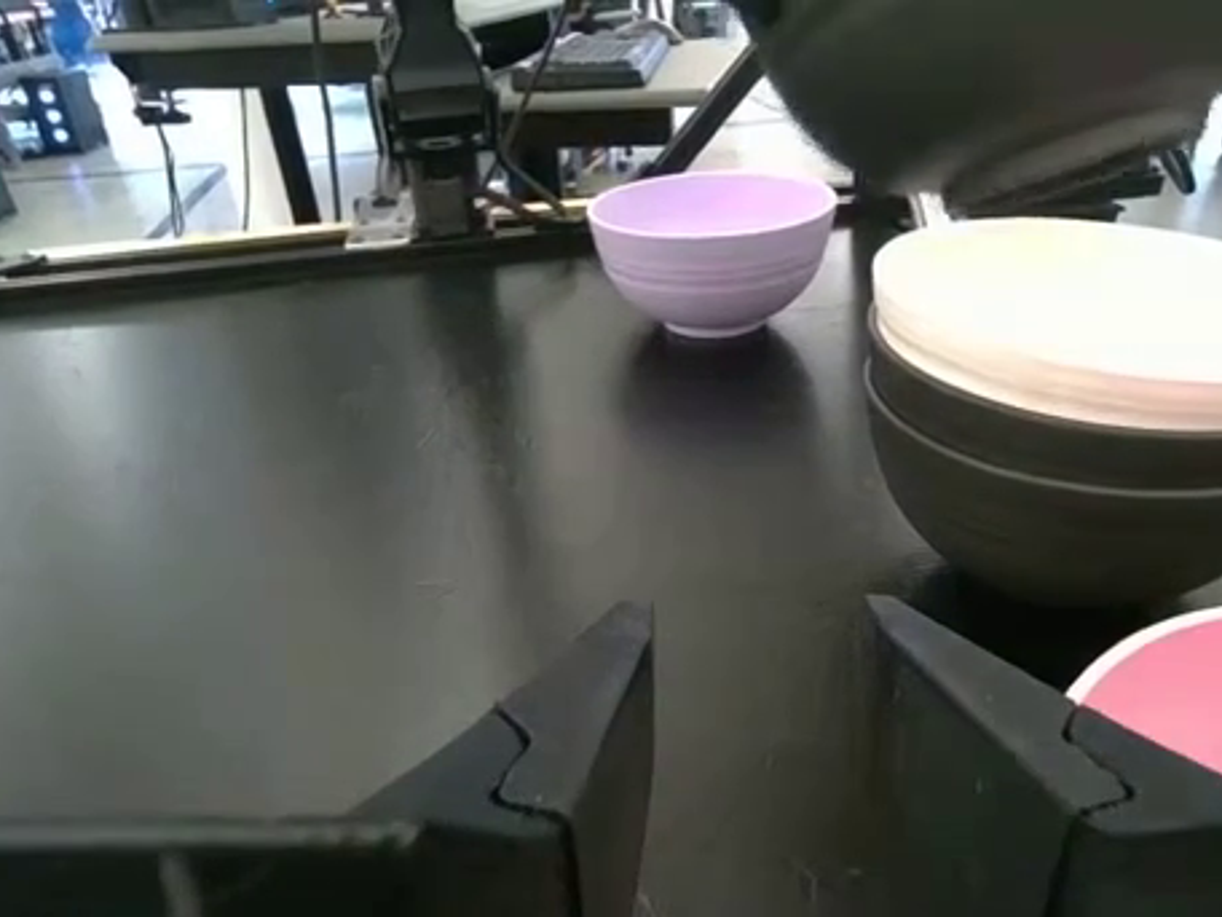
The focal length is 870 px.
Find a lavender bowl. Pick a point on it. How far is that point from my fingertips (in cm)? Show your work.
Where the fingertips would meet: at (760, 643), depth: about 11.0 cm
Lavender bowl: at (711, 239), depth: about 46.5 cm
Ahead = object depth - fingertip depth = 46.5 - 11.0 = 35.5 cm
Right of the fingertips: about 0.7 cm
Down from the fingertips: about -15.4 cm
Straight-line distance = sqrt(ahead^2 + right^2 + down^2) = sqrt(35.5^2 + 0.7^2 + (-15.4)^2) = 38.7 cm
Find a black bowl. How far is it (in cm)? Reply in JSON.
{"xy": [1075, 545], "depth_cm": 25.1}
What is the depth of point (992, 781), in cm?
7.0
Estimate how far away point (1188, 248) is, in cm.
31.2
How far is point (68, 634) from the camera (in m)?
0.321
